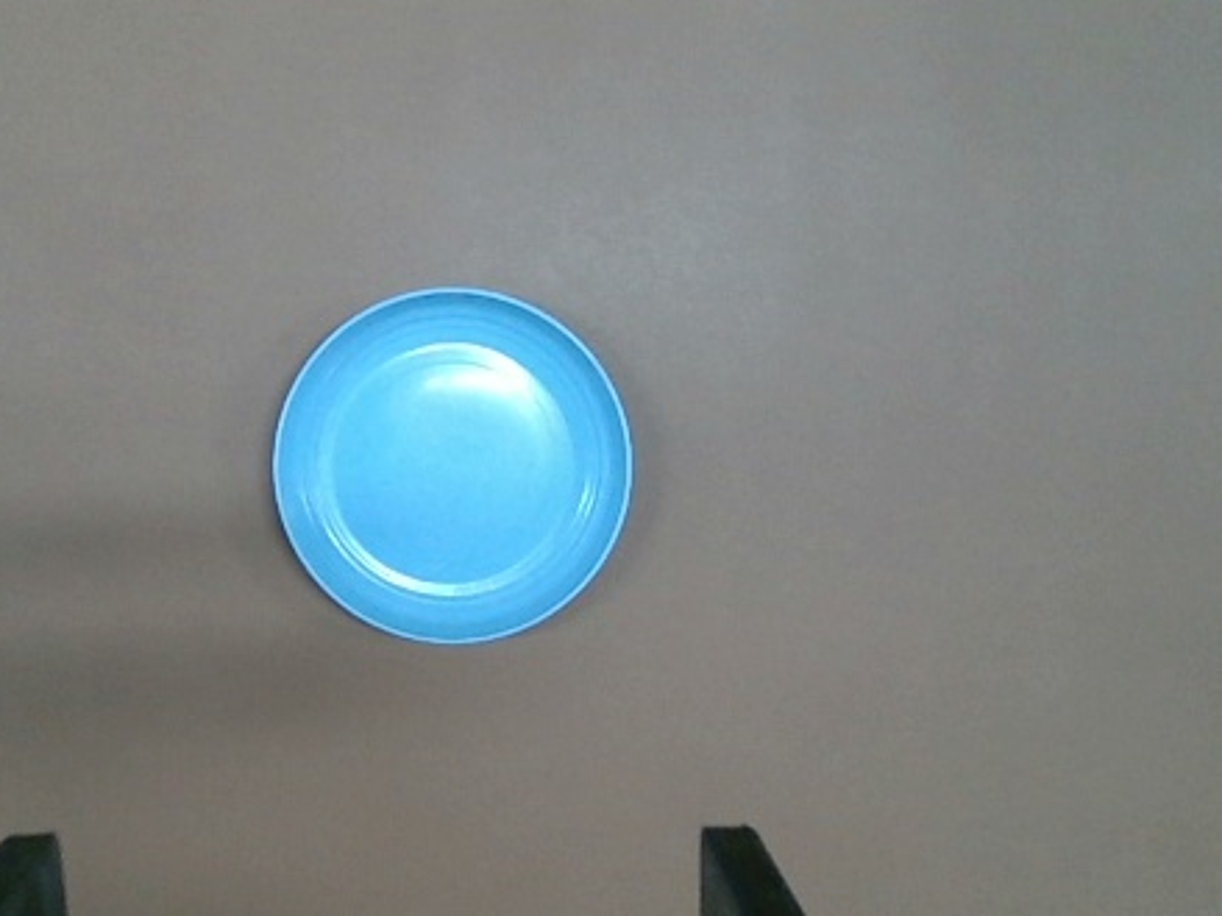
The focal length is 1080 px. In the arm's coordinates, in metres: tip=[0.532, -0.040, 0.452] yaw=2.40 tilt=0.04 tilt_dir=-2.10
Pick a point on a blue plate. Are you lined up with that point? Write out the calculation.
Blue plate: at (452, 466)
Spot straight below the gripper: (437, 495)
Gap right in the image ≈ 0.009 m
Gap up in the image ≈ 0.017 m
Image right, in the arm's axes = (cos(yaw), sin(yaw)) = (cos(2.40), sin(2.40)) = (-0.737, 0.675)
Image up, in the arm's axes = (-sin(yaw), cos(yaw)) = (-0.675, -0.737)
Move = gap right × image right + gap up × image up = 0.009 × (-0.737, 0.675) + 0.017 × (-0.675, -0.737) = (-0.018, -0.006) m
New position = tip + move = (0.532, -0.040) + (-0.018, -0.006) = (0.514, -0.046) m
Distance to move = √((-0.018)² + (-0.006)²) = 0.019 m
Lined up (within 0.02 m)? 0.019 < 0.02, so yes
